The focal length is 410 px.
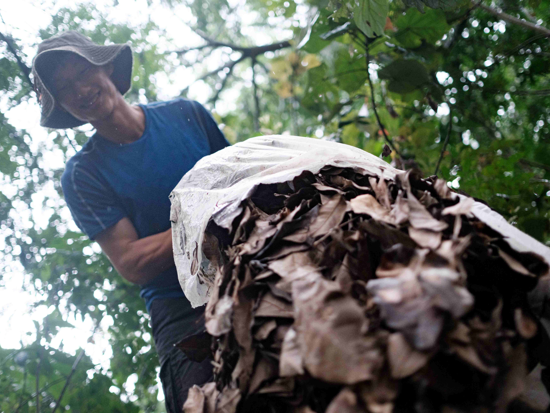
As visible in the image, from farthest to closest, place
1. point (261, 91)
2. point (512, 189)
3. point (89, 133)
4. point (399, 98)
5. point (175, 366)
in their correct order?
point (261, 91) > point (399, 98) > point (89, 133) > point (512, 189) > point (175, 366)

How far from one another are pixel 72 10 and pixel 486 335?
87.5 inches

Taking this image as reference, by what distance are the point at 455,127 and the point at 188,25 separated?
227 cm

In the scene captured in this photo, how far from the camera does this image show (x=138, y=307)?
1.99 m

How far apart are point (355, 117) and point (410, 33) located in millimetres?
598

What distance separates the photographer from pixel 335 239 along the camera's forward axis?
592mm

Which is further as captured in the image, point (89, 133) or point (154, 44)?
point (154, 44)

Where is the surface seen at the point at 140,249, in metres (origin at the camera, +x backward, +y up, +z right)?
(-1.31, -0.13, -0.43)

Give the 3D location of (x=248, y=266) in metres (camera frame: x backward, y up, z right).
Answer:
(-0.63, -0.09, -0.04)

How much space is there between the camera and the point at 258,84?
4.03m

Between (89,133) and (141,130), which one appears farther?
(89,133)

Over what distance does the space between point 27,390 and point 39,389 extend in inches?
1.9

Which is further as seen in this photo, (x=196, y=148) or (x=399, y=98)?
(x=399, y=98)

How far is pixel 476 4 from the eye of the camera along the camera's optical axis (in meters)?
1.45

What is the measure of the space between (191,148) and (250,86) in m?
3.20

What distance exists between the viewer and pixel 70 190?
4.67 feet

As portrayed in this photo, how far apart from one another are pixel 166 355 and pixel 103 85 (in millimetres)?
934

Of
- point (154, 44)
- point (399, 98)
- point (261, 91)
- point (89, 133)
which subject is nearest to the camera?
point (89, 133)

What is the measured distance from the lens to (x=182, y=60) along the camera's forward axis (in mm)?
3411

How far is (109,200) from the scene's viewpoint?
140 cm

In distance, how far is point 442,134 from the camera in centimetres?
211

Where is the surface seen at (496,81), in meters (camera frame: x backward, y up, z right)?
(-2.04, 0.63, 1.11)

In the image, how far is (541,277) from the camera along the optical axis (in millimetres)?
530
